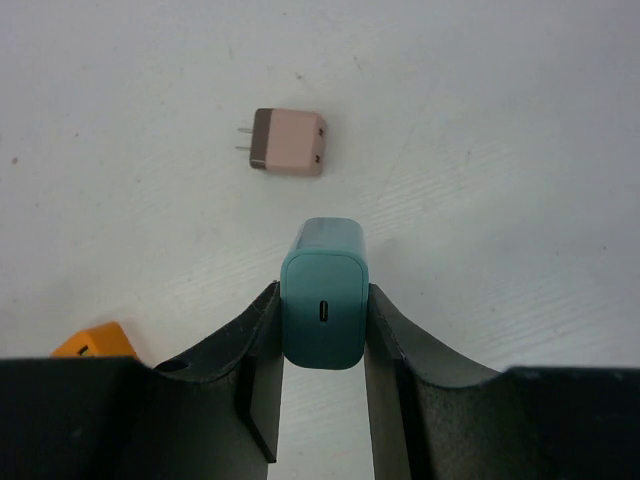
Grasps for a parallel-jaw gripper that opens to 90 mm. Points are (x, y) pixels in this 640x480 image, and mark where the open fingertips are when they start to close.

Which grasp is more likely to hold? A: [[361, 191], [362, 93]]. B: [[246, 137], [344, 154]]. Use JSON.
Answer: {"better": "B", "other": "misses"}

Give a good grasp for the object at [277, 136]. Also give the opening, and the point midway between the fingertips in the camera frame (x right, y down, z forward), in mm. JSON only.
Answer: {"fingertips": [[249, 143], [340, 149]], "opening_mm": 67, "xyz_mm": [-24, -70, 275]}

